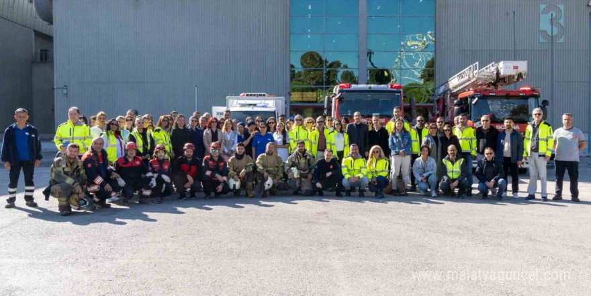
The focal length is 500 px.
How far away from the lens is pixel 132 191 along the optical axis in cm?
970

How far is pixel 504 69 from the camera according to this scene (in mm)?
15328

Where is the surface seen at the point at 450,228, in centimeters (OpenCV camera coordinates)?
(232, 120, 739)

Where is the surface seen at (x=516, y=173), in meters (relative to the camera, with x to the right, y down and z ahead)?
(4.85, 0.57, 10.89)

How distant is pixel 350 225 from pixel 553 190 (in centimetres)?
681

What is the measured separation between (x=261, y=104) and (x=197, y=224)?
10552mm

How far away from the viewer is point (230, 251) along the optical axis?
6.10 metres

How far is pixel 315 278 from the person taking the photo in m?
5.08

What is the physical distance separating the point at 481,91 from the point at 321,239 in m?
10.4

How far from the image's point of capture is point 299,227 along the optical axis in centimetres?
747

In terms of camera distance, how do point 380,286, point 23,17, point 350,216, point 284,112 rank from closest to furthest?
point 380,286 → point 350,216 → point 284,112 → point 23,17

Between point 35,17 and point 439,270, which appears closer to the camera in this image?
point 439,270

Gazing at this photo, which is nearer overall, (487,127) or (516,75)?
(487,127)

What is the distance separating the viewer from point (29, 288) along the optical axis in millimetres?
4781

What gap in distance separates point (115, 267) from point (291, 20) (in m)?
26.3

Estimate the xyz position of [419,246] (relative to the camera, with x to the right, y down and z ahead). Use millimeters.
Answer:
(1579, 1254, 6309)

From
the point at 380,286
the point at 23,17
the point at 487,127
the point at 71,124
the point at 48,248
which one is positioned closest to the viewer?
the point at 380,286

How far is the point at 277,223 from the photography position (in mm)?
7762

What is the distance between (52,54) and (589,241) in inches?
1828

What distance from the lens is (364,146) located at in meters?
12.2

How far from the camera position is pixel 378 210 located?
8.93 meters

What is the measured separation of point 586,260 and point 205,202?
22.1ft

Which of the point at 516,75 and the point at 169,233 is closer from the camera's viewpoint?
the point at 169,233
